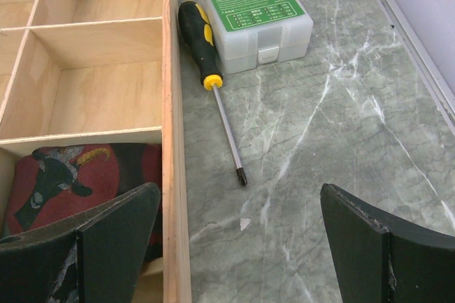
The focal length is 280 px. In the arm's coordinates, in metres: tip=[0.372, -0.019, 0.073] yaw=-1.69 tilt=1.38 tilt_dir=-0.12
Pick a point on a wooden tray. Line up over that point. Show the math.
Wooden tray: at (75, 66)
Going straight down, the gripper lands at: (242, 224)
Error right in the image ≈ -0.160 m
Error up in the image ≈ 0.146 m
Image right, in the arm's axes = (cos(yaw), sin(yaw)) = (cos(-1.69), sin(-1.69)) = (-0.119, -0.993)
Image up, in the arm's axes = (-sin(yaw), cos(yaw)) = (0.993, -0.119)
Move = error right × image right + error up × image up = -0.160 × (-0.119, -0.993) + 0.146 × (0.993, -0.119) = (0.164, 0.142) m
Goal = tip + move = (0.372, -0.019) + (0.164, 0.142) = (0.536, 0.123) m
Length of the move = √(0.164² + 0.142²) = 0.217 m
Lined up before moving (within 0.02 m)? 0.217 ≥ 0.02, so no
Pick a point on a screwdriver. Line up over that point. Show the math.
Screwdriver: at (196, 30)
Going straight down, the gripper lands at: (242, 224)
Error right in the image ≈ -0.045 m
Error up in the image ≈ 0.175 m
Image right, in the arm's axes = (cos(yaw), sin(yaw)) = (cos(-1.69), sin(-1.69)) = (-0.119, -0.993)
Image up, in the arm's axes = (-sin(yaw), cos(yaw)) = (0.993, -0.119)
Move = error right × image right + error up × image up = -0.045 × (-0.119, -0.993) + 0.175 × (0.993, -0.119) = (0.179, 0.024) m
Goal = tip + move = (0.372, -0.019) + (0.179, 0.024) = (0.551, 0.005) m
Length of the move = √(0.179² + 0.024²) = 0.181 m
Lined up before moving (within 0.02 m)? 0.181 ≥ 0.02, so no
